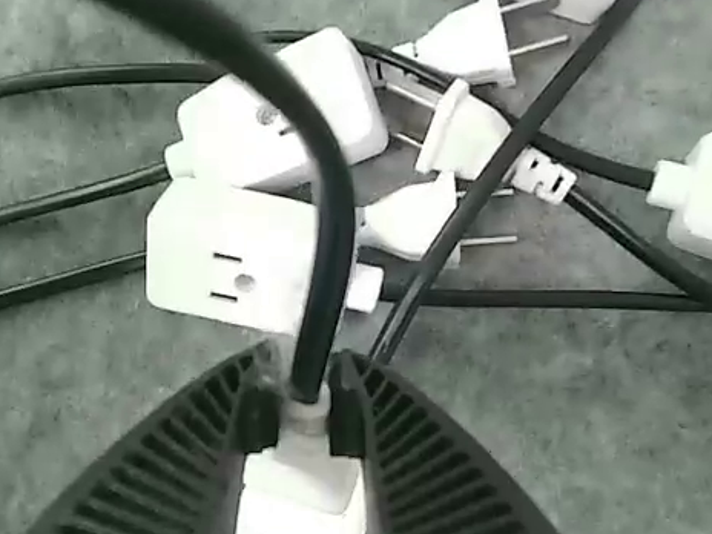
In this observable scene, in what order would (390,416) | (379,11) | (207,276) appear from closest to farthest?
1. (390,416)
2. (207,276)
3. (379,11)

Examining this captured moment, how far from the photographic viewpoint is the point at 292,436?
0.126m

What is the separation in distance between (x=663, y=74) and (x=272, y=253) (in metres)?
0.114

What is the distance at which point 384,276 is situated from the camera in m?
0.181

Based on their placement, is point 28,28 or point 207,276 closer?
point 207,276

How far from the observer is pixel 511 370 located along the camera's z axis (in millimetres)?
182

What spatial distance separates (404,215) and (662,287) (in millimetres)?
68

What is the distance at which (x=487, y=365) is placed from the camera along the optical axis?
18.3 centimetres

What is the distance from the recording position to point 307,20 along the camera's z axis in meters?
0.199

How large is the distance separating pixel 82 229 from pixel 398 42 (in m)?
0.104

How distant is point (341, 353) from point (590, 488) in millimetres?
86

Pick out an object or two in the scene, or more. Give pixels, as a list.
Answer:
- black cord (329, 241)

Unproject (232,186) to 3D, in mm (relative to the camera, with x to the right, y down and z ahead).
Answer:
(-30, -20, 170)

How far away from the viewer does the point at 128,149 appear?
0.200 metres

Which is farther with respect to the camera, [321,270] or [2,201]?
[2,201]

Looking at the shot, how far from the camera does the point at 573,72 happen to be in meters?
0.178

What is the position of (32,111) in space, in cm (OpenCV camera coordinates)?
(-9.6, -4.6, 20.5)

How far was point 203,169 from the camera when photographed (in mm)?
174
